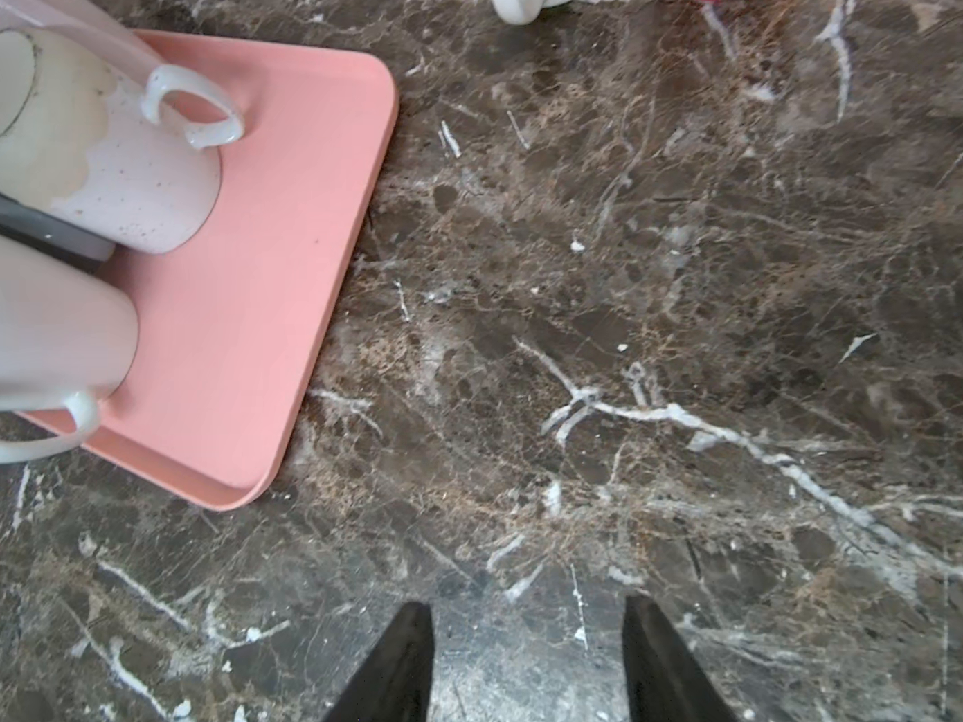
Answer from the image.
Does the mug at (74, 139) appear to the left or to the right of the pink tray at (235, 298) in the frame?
left

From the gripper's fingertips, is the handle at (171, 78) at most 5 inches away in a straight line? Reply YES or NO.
NO

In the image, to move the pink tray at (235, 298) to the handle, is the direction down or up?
up

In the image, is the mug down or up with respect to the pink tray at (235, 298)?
up

